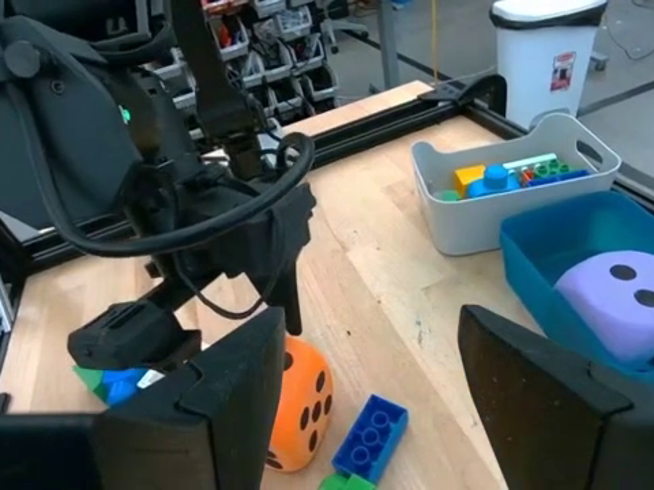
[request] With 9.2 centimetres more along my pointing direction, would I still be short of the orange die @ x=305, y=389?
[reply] yep
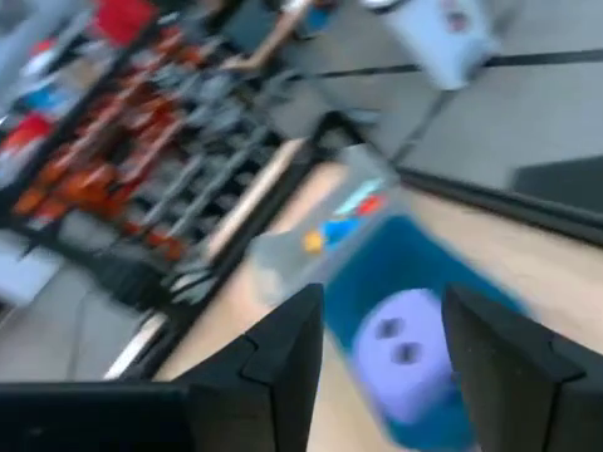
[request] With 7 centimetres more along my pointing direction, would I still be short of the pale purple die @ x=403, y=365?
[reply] yep
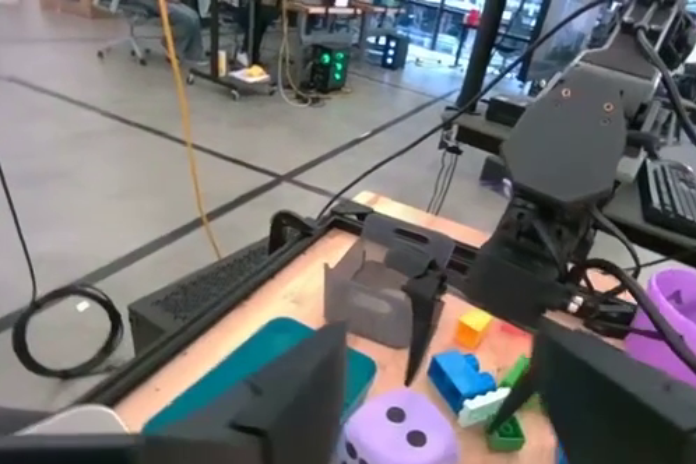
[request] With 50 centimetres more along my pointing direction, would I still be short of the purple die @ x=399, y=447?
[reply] nope
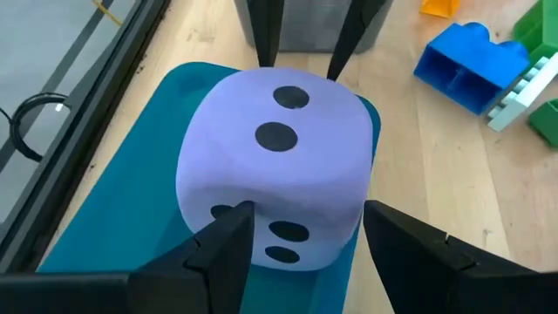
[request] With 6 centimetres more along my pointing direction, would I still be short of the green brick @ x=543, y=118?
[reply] yep
